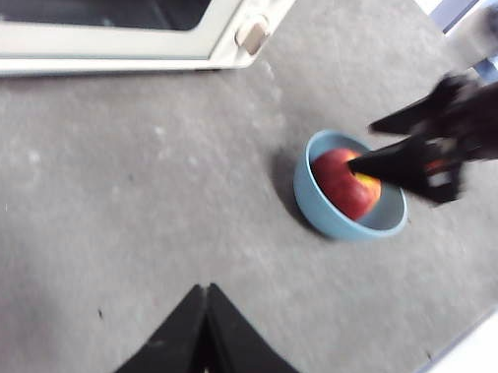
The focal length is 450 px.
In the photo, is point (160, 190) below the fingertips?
no
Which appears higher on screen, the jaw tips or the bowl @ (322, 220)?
the bowl @ (322, 220)
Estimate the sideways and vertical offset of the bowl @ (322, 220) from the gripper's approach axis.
right: 11.1 cm, down: 10.9 cm
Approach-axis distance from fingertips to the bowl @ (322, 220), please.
approximately 28.8 cm
